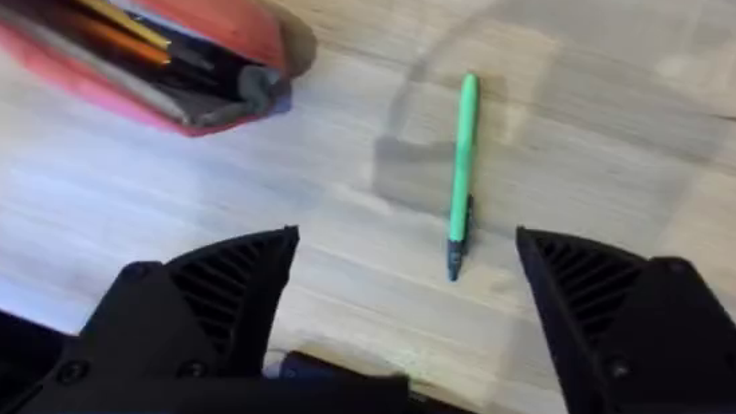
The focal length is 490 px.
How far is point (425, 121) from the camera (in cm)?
33.0
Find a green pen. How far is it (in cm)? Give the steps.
Pixel: (460, 202)
Edges: (455, 281), (472, 74)
Apparent size = √((472 - 455)² + (281 - 74)²) = 208 px
True size ≈ 14.7 cm
Depth = focal length × true size / apparent size = 490 × 14.7 / 208 = 34.6 cm
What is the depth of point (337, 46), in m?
0.325
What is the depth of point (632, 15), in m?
0.289
